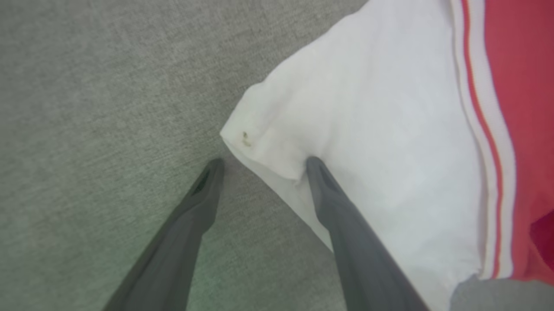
From where this photo was taken, how far away is the white sleeve at column 381, row 129?
(A) 150 millimeters (B) 103 millimeters
Answer: (B) 103 millimeters
Distance of the white sleeve at column 381, row 129 relative to point column 92, row 71?
(A) 241 millimeters (B) 136 millimeters
Answer: (B) 136 millimeters
Can you tell how far point column 330, row 169 is from the camera?
(A) 52 millimeters (B) 104 millimeters
Answer: (B) 104 millimeters
